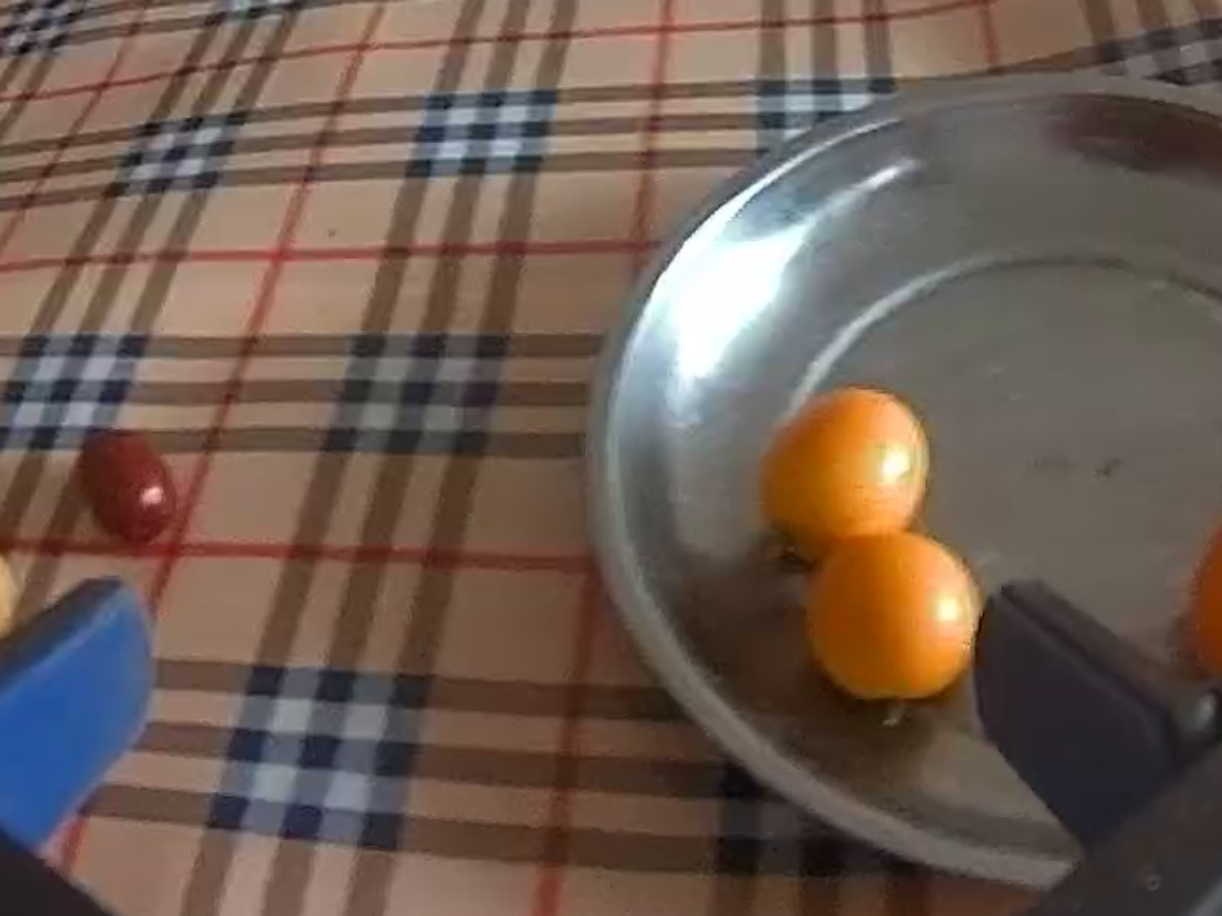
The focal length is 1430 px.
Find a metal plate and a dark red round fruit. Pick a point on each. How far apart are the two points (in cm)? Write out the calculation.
Metal plate: pixel (1076, 268), depth ~ 33.5 cm
Dark red round fruit: pixel (126, 483), depth ~ 31.5 cm
Difference in the image plane ~ 23.2 cm
Depth difference = 33.5 - 31.5 = 2.0 cm
Distance = sqrt(difference in the image plane**2 + depth difference**2) = sqrt(23.2**2 + 2.0**2) = 23.3 cm
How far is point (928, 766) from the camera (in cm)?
24.8
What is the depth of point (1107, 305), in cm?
32.7
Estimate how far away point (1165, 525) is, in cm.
28.2
